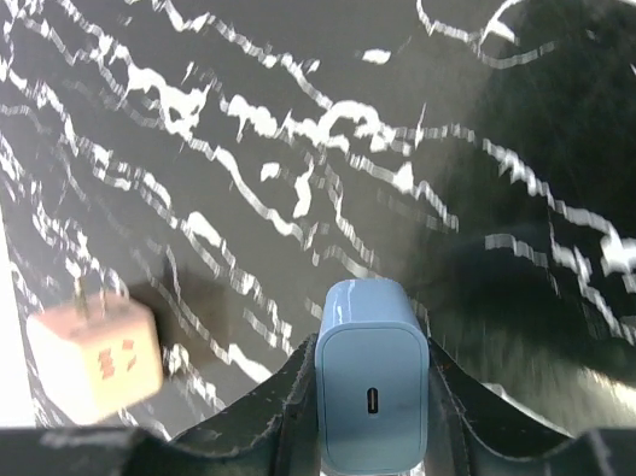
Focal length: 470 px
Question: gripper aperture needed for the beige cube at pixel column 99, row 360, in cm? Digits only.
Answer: 7.8

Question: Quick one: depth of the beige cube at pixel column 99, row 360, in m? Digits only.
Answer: 0.274

